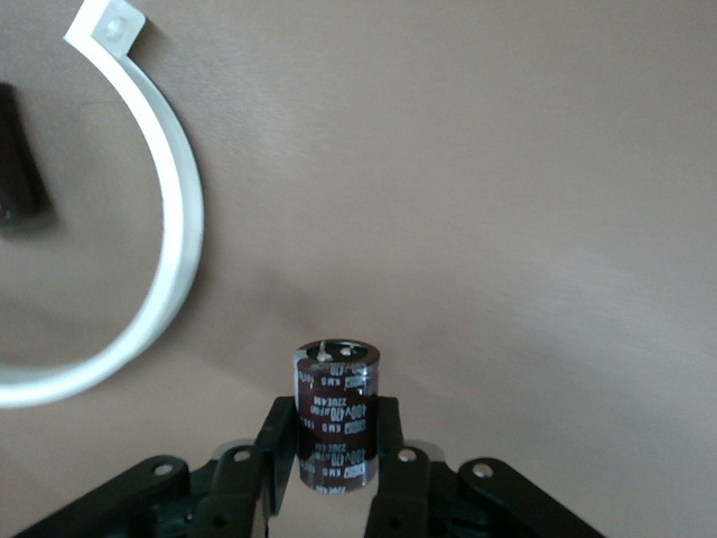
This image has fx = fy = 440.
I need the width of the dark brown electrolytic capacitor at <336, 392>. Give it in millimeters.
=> ~27 millimeters
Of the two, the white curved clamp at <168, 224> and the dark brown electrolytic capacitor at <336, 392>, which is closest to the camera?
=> the dark brown electrolytic capacitor
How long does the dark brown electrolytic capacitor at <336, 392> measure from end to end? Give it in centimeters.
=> ~5.1 centimeters
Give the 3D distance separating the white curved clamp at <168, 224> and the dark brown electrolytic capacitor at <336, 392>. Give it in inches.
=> ~3.6 inches
